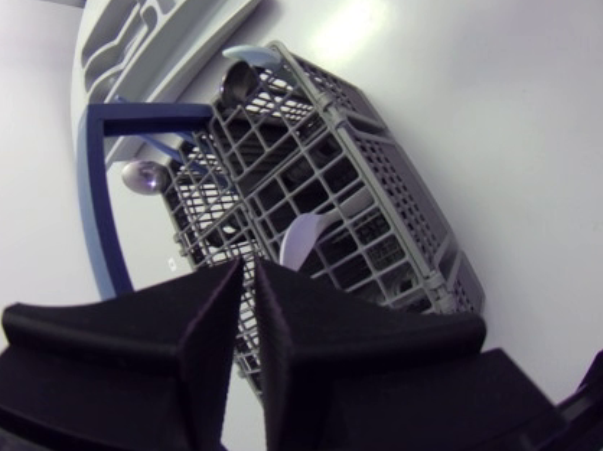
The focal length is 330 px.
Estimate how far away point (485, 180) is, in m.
0.200
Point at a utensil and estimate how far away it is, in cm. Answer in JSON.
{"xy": [144, 176], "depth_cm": 23.8}
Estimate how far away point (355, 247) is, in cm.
15.6
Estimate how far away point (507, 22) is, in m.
0.175
